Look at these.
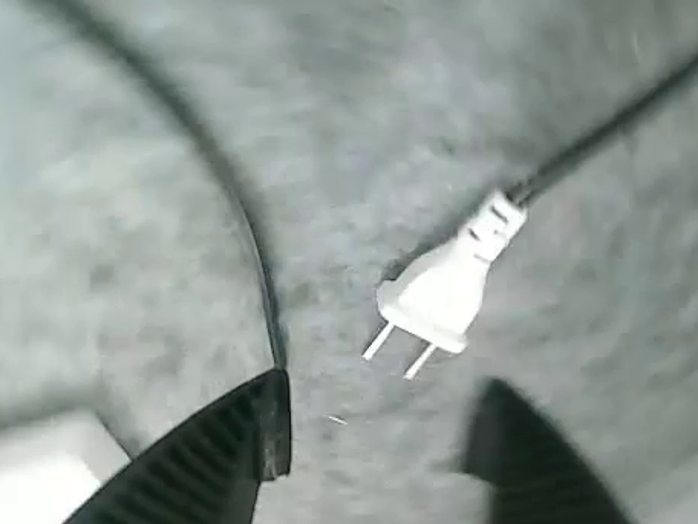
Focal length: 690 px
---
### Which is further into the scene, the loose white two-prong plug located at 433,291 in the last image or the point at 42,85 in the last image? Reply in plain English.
That's the loose white two-prong plug located at 433,291 in the last image.

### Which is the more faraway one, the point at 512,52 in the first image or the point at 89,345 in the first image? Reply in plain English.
The point at 89,345 in the first image is more distant.

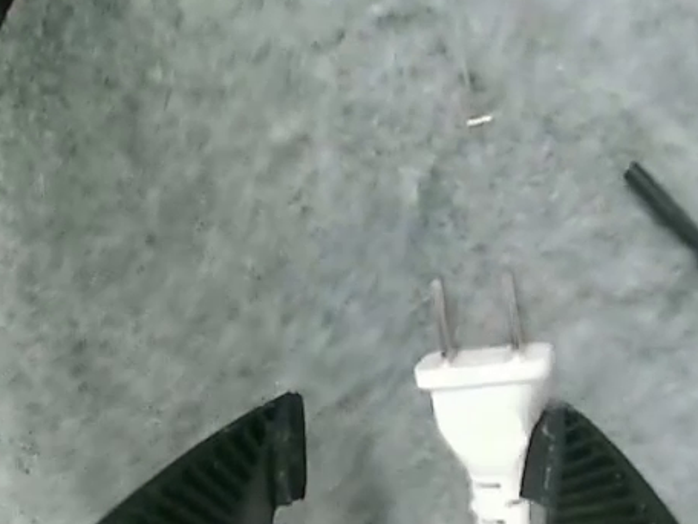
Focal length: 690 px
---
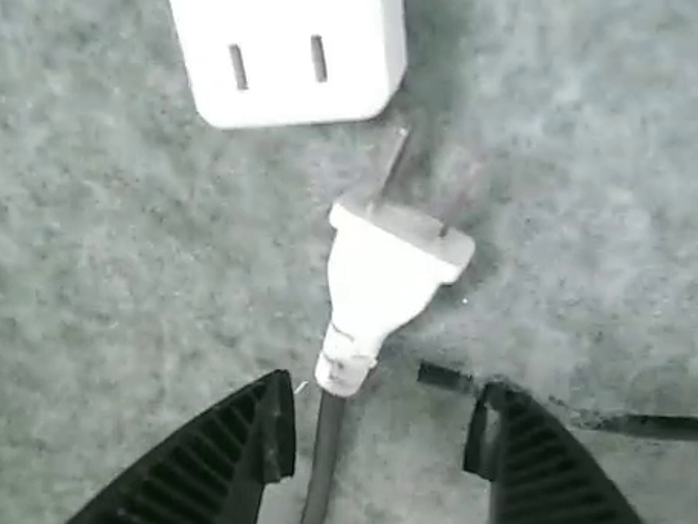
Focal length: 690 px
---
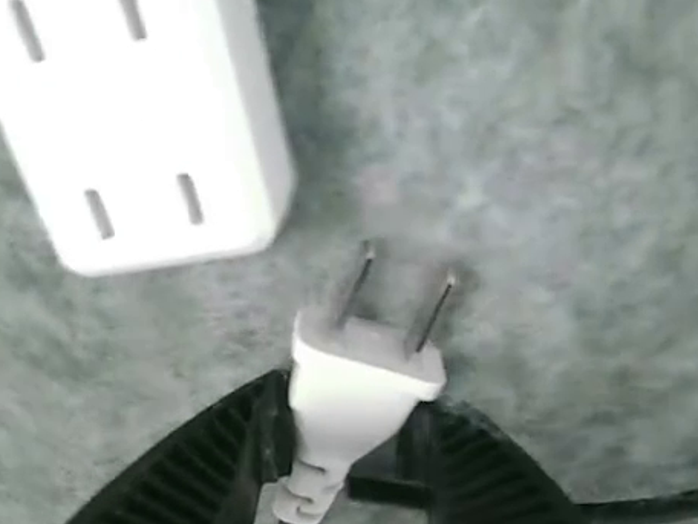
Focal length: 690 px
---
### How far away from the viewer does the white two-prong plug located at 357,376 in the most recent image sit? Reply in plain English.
I'd say 4.1 in.

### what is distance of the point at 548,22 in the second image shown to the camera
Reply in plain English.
I'd say 5.0 in.

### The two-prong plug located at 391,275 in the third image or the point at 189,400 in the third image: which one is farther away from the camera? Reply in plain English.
the point at 189,400 in the third image

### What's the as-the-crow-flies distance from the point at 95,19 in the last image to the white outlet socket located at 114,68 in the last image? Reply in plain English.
They're about 0.2 in apart.

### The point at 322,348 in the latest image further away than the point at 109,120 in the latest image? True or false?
True

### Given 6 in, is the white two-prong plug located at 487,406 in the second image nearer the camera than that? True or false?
True

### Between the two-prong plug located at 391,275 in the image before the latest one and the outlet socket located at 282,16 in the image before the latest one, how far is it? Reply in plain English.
Close to 1.8 in.

